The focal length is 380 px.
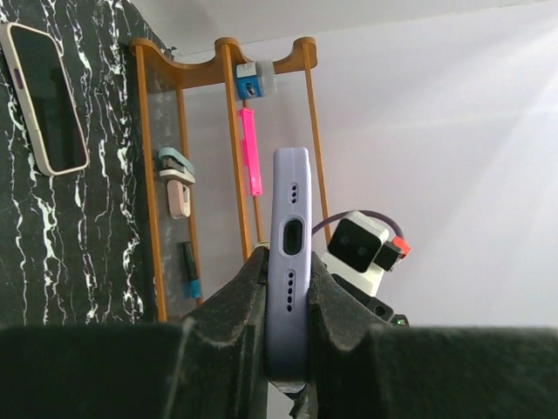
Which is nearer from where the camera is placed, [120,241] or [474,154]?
[120,241]

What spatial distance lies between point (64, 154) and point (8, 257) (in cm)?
13.5

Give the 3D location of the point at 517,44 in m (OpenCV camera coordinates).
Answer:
(0.500, -0.345, 0.766)

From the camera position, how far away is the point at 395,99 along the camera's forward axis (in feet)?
2.609

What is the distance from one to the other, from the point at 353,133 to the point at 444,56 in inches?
9.97

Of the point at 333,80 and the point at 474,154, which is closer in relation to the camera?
the point at 474,154

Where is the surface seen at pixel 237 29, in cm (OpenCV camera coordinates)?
(-8.8, -38.6, 81.2)

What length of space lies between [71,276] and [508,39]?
0.902m

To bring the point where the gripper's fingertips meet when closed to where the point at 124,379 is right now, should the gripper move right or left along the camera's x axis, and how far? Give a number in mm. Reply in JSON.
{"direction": "left", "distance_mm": 16}

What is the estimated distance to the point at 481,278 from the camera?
73.9cm

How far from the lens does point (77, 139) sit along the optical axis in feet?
1.496

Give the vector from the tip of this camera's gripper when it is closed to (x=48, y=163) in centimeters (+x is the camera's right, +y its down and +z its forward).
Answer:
(-24.1, -6.6, 24.6)

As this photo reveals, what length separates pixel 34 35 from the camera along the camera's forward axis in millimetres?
403

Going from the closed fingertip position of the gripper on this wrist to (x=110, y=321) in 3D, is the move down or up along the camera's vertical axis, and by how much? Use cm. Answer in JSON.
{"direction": "down", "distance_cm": 12.4}

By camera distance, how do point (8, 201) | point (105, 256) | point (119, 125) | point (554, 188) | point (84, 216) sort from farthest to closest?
1. point (554, 188)
2. point (119, 125)
3. point (105, 256)
4. point (84, 216)
5. point (8, 201)

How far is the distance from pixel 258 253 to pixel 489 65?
841mm

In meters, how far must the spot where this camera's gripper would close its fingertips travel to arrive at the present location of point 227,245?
0.655

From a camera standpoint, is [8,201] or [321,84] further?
[321,84]

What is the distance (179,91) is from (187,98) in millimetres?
48

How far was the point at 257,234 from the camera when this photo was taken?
0.738 metres

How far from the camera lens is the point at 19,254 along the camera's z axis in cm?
36.0

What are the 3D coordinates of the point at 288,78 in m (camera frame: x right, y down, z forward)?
(0.021, -0.285, 0.825)

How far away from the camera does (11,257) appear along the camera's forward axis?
0.350 meters

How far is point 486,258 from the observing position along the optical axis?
741mm

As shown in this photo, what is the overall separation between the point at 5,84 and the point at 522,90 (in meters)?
0.868

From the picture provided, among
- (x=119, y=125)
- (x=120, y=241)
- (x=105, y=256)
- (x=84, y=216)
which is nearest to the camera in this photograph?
(x=84, y=216)

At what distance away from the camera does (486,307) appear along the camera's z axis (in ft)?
2.406
